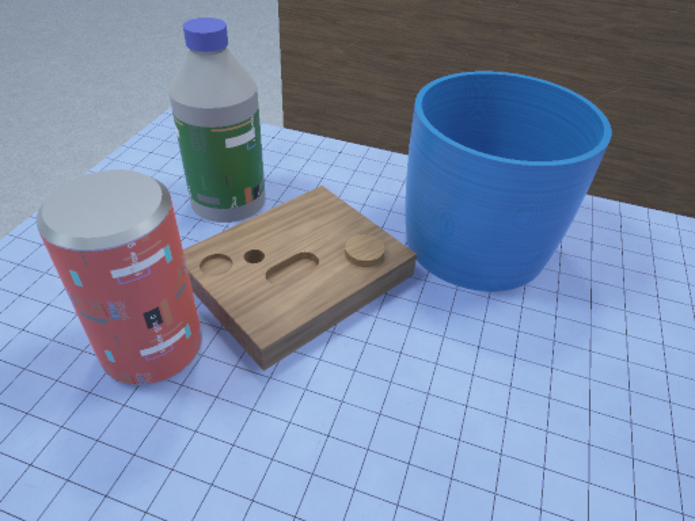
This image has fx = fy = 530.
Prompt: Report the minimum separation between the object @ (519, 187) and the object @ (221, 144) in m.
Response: 0.121 m

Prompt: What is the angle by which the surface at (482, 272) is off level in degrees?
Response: 83°

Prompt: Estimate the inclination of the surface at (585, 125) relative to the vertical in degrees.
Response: 0°

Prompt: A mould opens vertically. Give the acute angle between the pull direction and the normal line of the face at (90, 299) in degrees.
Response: 90°

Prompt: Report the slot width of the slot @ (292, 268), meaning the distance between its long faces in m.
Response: 0.021 m

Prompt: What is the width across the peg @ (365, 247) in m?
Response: 0.030 m

